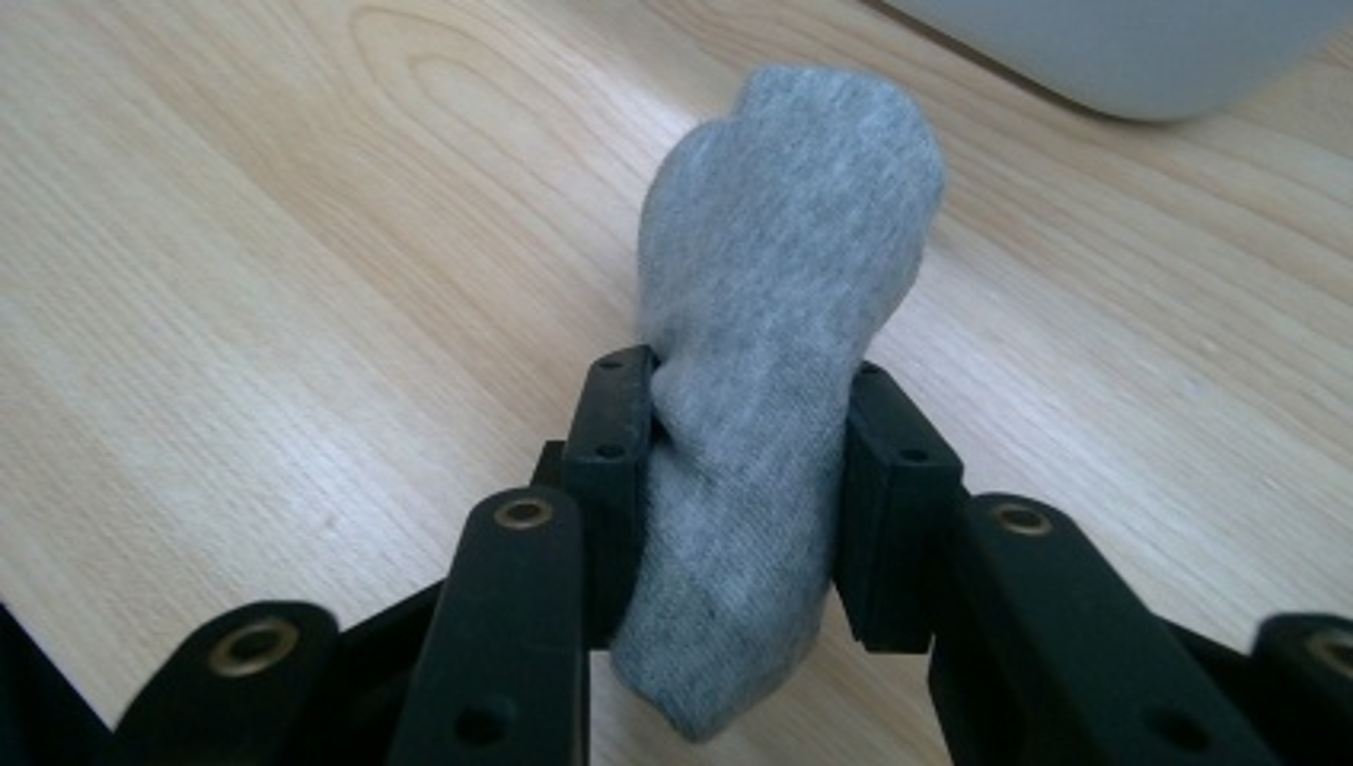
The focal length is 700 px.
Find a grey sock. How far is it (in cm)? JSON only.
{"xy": [792, 202], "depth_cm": 8.3}
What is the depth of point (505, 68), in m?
0.161
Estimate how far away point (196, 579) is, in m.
0.134
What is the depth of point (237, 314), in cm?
14.8
